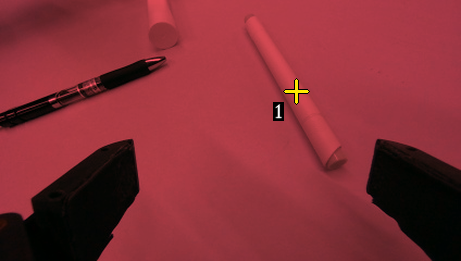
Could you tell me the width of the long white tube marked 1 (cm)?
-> 1.2 cm
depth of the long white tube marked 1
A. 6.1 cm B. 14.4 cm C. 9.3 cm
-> B.
